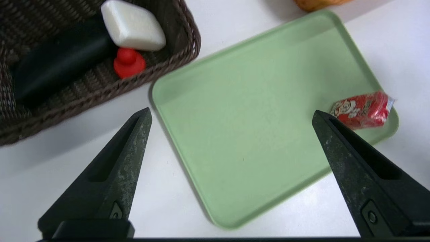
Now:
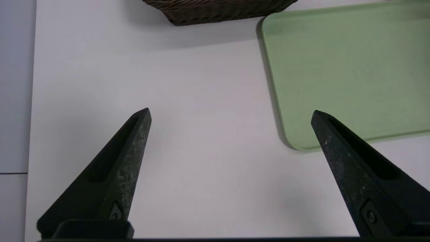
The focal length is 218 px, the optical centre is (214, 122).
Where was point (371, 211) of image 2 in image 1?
on the gripper
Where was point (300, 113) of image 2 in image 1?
[219, 182]
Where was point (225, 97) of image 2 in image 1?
[136, 192]
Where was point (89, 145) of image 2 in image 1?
out of view
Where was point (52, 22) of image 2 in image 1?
out of view
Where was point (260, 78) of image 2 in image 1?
[167, 156]
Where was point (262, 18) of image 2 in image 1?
[151, 84]
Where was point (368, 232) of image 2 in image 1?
on the gripper
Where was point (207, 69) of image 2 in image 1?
hidden
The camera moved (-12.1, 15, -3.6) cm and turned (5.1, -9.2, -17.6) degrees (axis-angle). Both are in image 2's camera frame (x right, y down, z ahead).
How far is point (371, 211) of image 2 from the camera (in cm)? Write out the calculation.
In image 1: it moves with the camera, so can't triangulate
Depth by eye: about 7.7 cm
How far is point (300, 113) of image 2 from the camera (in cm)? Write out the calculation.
In image 1: (219, 182)
Lens distortion: small
Without the rotation = (219, 182) rotated by (-5.1, 9.2, 17.6) degrees = (232, 208)
Shift in y = 208 - 113 = 95 px
Pixels from centre = 208 - 122 = 86 px
Depth = (focal length * move down - pixels from centre * move ahead) / shift = (218 * 15 - 86 * (-3.6)) / 95 = (3270 - (-309.6)) / 95 = 3579.6 / 95 = 37.7 cm
